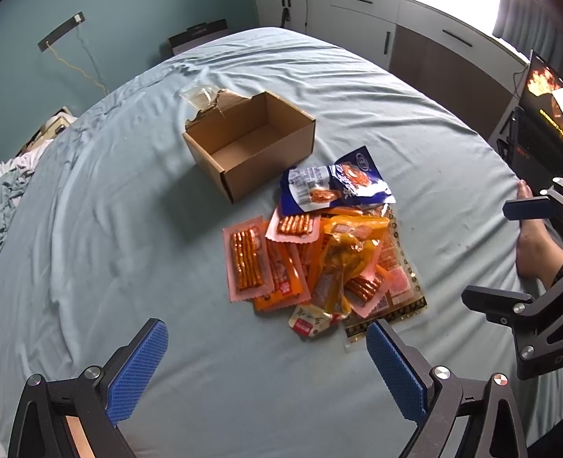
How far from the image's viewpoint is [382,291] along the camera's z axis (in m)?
0.279

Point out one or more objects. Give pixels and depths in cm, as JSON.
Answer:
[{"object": "pink stick packets", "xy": [247, 263], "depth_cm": 31.1}]

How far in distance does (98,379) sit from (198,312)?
252mm

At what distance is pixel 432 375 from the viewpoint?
6.2 cm

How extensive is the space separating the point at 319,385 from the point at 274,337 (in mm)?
84

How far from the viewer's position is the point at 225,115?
37.7cm

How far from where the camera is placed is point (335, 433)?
0.213m

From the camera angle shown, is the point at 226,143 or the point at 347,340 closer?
the point at 347,340

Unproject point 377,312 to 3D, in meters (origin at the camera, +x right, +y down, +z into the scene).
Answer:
(0.123, 0.102, 0.276)

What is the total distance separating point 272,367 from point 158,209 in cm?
30.6

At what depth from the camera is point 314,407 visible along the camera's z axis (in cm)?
23.3

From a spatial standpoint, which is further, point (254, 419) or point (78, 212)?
point (78, 212)

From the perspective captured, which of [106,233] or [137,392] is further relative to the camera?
[106,233]

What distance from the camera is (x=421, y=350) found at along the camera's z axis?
10.06 inches

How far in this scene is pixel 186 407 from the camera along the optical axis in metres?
0.231

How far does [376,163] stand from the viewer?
39.6 cm

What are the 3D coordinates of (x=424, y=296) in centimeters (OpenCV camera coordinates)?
(19.7, 8.7, 28.0)

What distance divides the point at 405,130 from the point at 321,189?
0.281 meters
